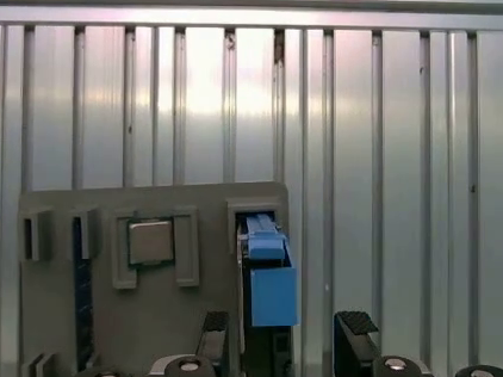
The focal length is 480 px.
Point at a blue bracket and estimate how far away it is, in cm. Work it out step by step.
Pixel: (273, 272)
Opposite edges: (249, 271), (295, 268)
Apparent span = sqrt((295 - 249)^2 + (271 - 268)^2) = 46 px
True span: about 2.1 cm
Distance = focal length * true span / apparent span = 480 * 2.1 / 46 = 21.9 cm
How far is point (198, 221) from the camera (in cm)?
36.6
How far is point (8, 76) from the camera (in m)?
0.374
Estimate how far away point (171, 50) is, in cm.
38.0
